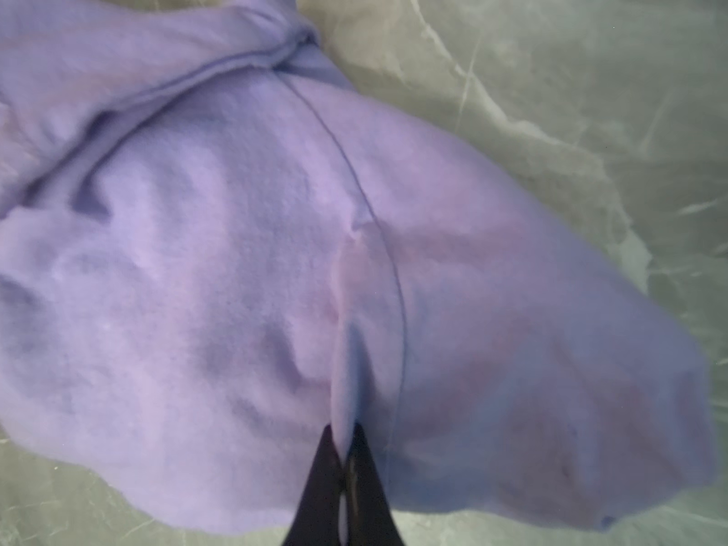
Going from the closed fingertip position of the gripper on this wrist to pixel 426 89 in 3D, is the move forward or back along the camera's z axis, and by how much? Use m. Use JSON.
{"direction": "forward", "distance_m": 0.035}

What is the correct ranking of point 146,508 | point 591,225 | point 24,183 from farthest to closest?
point 591,225, point 146,508, point 24,183

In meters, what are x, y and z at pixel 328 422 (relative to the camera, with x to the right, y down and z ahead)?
(-0.011, 0.041, 0.090)

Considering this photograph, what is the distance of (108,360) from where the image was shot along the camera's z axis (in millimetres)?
87

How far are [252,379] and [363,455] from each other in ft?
0.120

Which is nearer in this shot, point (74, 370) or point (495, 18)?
point (74, 370)

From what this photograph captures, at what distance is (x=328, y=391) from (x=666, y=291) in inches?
5.00

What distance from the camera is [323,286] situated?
0.299 ft

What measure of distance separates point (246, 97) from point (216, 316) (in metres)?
0.062

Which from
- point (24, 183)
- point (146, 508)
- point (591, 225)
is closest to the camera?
point (24, 183)

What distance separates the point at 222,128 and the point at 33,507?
22.2 cm

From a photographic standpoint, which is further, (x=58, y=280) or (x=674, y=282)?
(x=674, y=282)

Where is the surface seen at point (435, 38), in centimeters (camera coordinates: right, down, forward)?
(3.0, -9.3, 13.0)

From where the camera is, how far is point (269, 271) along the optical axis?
0.089 m

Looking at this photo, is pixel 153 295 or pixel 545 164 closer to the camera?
pixel 153 295

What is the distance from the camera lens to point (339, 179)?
0.092 metres

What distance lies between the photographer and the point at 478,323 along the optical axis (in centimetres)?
9.0

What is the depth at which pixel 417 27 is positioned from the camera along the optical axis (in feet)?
0.429

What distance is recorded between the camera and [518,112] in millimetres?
126

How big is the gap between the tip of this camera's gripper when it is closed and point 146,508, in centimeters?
7.3

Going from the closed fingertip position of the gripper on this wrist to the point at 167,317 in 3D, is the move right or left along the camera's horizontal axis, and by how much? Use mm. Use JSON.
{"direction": "left", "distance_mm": 49}

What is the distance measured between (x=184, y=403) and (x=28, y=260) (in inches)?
2.30

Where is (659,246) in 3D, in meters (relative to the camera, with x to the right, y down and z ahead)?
(0.108, -0.009, 0.120)

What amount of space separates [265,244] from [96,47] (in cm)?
6.5

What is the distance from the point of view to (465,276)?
9.0 cm

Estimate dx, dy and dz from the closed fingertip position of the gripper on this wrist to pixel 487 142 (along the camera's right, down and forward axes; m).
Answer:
(0.058, -0.098, 0.032)

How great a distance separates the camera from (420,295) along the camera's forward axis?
0.089 metres
